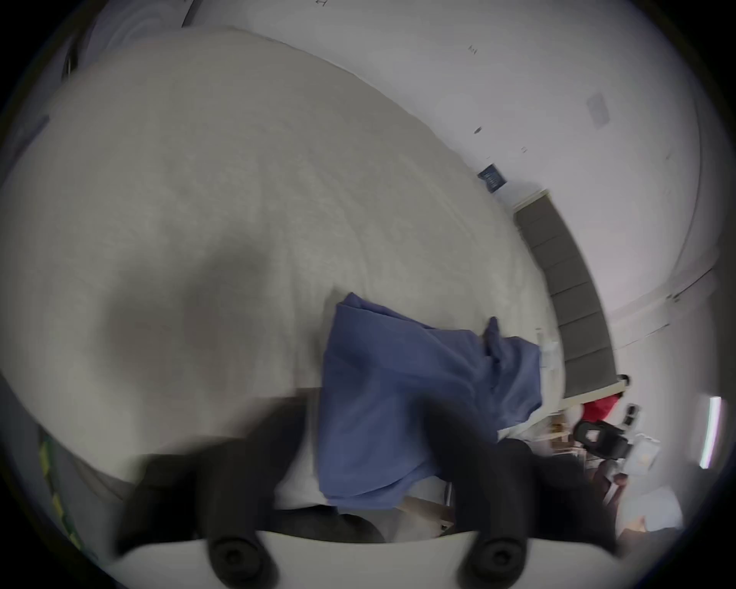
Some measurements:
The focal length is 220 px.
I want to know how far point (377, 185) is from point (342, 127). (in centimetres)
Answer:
around 12.0 cm
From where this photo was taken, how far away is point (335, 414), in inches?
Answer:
around 4.1 in
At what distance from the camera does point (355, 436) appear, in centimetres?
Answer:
around 10.3 cm
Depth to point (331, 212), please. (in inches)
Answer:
around 7.2 in
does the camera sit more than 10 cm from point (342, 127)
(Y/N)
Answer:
Y
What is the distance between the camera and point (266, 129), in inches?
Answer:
around 6.6 in
